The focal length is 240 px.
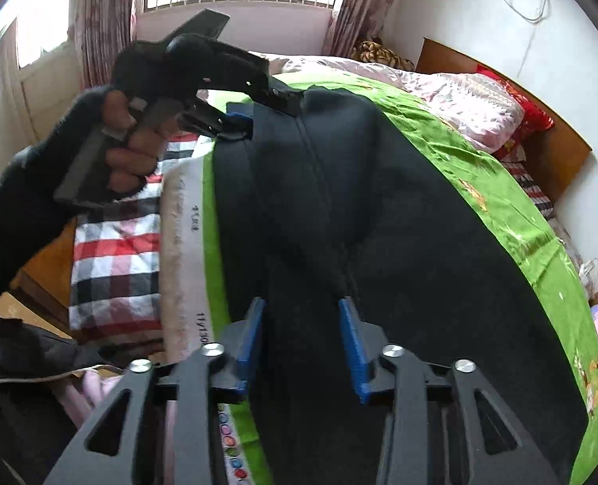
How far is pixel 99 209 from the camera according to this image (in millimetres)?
347

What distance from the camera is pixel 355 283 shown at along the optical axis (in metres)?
0.15

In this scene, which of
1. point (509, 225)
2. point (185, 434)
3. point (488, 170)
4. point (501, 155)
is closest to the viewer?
point (185, 434)

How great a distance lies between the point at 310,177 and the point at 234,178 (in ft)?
0.20

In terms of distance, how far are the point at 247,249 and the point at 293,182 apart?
68mm

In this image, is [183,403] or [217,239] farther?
[217,239]

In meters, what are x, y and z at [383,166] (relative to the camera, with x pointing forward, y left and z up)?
(0.206, -0.077, 0.070)

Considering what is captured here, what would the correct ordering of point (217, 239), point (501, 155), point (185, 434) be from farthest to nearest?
point (501, 155), point (217, 239), point (185, 434)

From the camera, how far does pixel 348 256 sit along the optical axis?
0.15 metres

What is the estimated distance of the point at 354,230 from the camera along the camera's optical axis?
6.57 inches

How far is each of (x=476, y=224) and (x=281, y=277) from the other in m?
0.19

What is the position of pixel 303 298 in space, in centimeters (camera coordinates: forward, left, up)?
(13.6, -0.2, -3.2)

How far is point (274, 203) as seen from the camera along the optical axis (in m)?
0.17

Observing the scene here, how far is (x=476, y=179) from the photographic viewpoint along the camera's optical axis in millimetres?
290

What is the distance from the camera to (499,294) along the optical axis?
0.497 ft

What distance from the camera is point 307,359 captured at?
0.383 ft

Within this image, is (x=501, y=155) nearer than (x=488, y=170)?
No

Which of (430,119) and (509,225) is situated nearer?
(509,225)

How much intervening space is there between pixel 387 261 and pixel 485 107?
1.22 meters

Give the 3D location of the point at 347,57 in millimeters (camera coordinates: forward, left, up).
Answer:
(1526, -388, 1506)

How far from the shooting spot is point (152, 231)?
0.37 meters

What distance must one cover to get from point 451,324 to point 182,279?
0.585ft

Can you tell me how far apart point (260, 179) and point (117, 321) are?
333 mm
